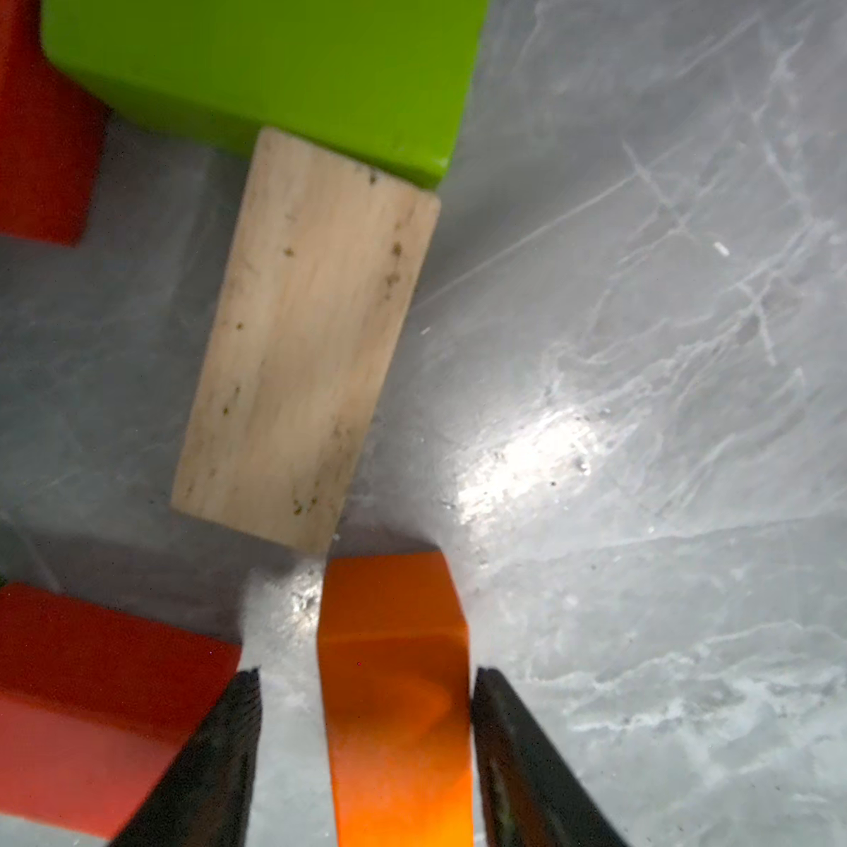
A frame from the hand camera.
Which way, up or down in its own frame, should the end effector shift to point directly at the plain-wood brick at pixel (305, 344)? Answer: up
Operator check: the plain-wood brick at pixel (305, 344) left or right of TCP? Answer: left
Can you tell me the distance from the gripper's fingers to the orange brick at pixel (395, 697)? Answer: 0.3 inches
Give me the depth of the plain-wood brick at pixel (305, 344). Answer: 3.0 inches
